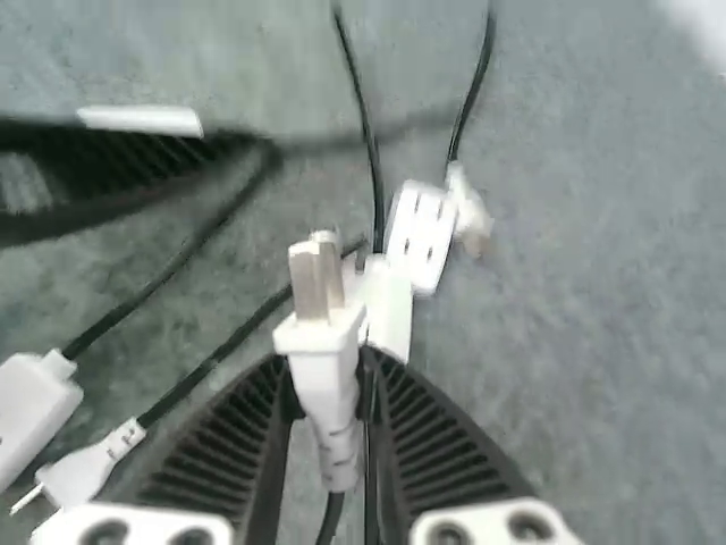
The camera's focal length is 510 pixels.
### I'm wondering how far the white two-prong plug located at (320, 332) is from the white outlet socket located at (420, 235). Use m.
about 0.150 metres

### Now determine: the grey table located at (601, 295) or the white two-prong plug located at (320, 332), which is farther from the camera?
the grey table

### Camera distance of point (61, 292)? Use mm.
about 222 millimetres

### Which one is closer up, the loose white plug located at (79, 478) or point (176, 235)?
the loose white plug located at (79, 478)

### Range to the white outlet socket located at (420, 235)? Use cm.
about 24.9 centimetres

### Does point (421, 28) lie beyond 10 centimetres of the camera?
yep

